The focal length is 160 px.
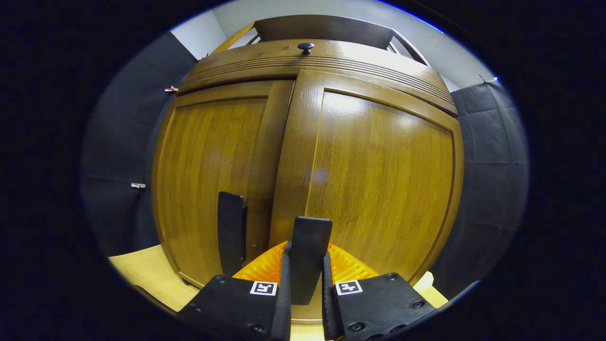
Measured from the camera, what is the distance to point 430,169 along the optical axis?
0.15m

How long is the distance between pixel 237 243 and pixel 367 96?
0.25 metres

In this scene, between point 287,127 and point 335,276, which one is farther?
point 287,127

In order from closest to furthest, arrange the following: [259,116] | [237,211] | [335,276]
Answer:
1. [335,276]
2. [237,211]
3. [259,116]

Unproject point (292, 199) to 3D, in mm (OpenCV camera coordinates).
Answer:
(-12, 29, 152)

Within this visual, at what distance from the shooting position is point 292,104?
0.501ft

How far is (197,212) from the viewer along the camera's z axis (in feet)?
0.59

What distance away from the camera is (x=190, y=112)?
185 mm

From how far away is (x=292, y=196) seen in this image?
0.15 metres

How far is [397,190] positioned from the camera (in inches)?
5.94

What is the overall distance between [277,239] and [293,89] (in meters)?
0.21

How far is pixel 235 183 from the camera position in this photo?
0.18 metres

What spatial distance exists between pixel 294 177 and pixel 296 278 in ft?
0.37

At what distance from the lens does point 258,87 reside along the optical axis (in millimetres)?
176

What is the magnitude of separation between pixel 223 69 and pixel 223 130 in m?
0.16

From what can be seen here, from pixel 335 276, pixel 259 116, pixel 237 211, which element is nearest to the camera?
pixel 335 276

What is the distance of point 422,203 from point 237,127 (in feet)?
0.87

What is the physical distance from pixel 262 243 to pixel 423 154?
24.6cm

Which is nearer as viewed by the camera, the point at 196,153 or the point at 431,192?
the point at 431,192

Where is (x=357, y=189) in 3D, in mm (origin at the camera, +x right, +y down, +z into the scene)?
(57, 19, 155)

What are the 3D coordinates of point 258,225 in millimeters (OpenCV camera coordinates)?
(-56, 72, 172)

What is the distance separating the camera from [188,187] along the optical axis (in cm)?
18.1

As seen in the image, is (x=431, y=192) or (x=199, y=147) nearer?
(x=431, y=192)
